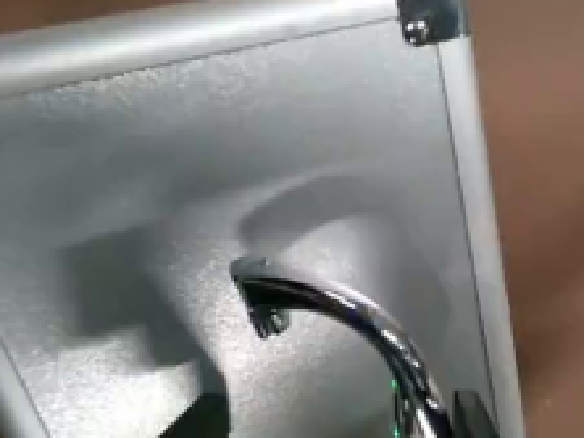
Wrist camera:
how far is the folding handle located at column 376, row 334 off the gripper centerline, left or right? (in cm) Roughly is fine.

right by 1 cm

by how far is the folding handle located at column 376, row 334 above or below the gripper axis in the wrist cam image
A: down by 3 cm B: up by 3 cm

B

